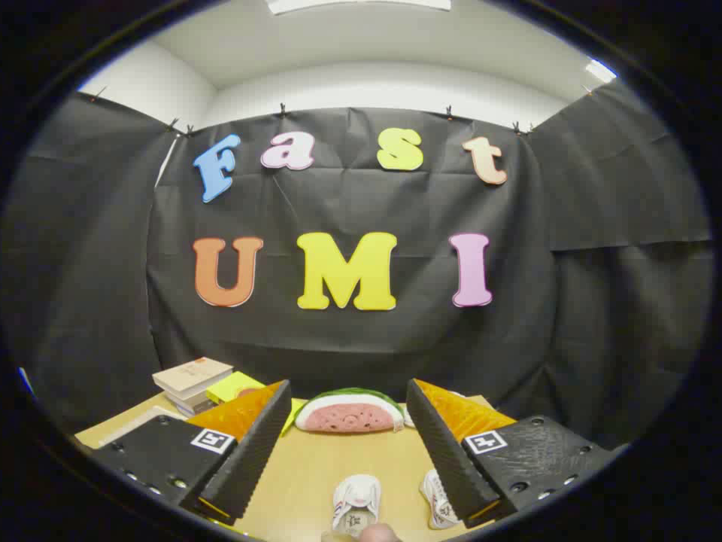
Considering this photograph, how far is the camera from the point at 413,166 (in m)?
0.862

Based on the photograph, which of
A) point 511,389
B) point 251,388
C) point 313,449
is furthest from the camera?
point 511,389

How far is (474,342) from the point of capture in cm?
83.4

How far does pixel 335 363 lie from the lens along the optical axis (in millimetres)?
819

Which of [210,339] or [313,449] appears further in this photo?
[210,339]

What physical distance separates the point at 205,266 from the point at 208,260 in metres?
0.035

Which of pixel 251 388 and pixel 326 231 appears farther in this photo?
pixel 326 231

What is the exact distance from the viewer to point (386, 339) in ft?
2.724

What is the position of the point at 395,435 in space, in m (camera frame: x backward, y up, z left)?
(-0.518, -0.526, -0.100)

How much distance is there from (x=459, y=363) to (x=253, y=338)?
80.5 cm

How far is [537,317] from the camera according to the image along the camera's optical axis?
0.806 m

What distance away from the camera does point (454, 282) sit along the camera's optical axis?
838 millimetres

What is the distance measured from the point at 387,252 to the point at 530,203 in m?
0.708

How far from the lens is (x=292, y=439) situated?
480 millimetres

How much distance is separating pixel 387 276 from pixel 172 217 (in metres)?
1.013

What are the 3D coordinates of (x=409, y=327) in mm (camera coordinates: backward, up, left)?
(-833, -229, -173)

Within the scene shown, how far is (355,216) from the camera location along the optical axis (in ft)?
2.801
